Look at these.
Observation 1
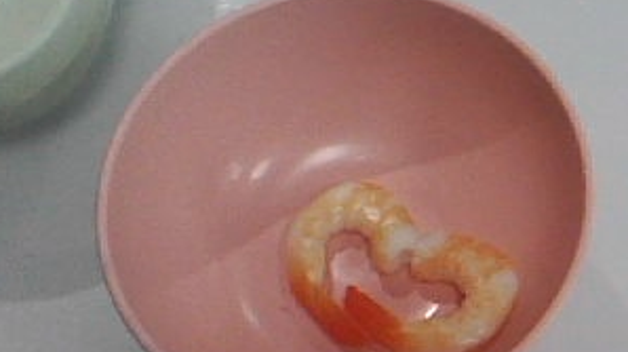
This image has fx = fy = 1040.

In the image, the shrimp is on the right.
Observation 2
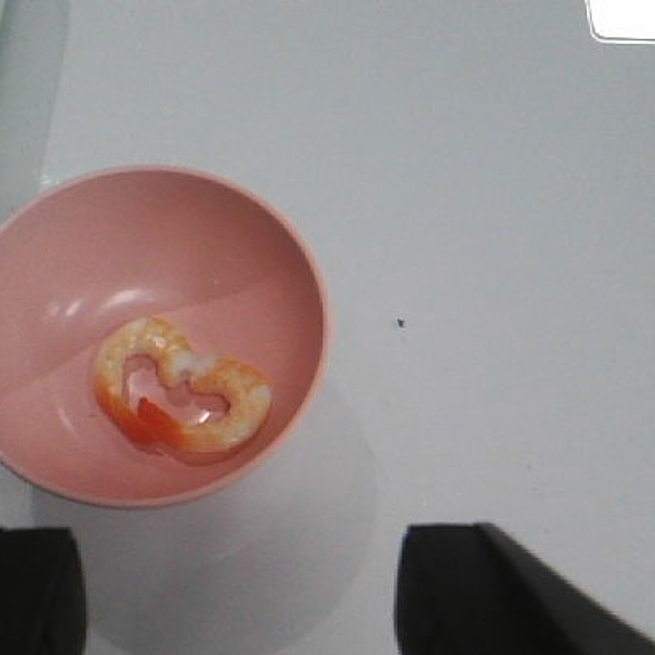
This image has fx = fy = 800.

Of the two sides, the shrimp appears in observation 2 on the left.
